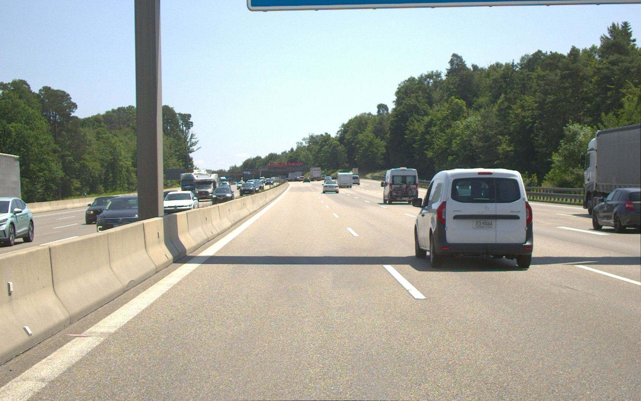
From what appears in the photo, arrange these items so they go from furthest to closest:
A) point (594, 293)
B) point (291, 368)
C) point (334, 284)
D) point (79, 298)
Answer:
1. point (334, 284)
2. point (594, 293)
3. point (79, 298)
4. point (291, 368)

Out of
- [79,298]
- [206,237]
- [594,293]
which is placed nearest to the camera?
[79,298]

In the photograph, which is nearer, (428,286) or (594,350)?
(594,350)

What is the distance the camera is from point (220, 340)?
10.9 m

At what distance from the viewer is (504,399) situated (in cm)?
807

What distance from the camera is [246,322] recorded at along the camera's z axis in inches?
495

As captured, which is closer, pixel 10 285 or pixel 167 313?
pixel 10 285

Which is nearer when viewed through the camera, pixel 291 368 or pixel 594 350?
pixel 291 368

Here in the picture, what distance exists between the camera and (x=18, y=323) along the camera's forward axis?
32.9 feet

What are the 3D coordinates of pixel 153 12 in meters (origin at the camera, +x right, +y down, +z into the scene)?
(-3.56, -3.95, 24.75)

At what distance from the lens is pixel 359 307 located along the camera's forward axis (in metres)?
13.8

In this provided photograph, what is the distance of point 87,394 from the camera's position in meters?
8.14

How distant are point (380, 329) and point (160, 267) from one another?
7348mm

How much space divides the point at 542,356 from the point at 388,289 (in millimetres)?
6267

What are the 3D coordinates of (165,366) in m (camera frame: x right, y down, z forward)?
(-1.26, 1.38, 9.39)

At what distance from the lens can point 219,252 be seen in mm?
24253

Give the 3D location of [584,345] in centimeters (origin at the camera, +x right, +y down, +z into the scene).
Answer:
(248, 138, 1069)

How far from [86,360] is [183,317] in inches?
124

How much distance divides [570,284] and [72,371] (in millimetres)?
9873

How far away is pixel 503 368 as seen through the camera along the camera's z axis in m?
9.42

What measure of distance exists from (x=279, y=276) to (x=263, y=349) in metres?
7.96

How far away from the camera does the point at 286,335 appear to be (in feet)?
37.2

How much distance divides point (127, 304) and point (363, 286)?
389cm
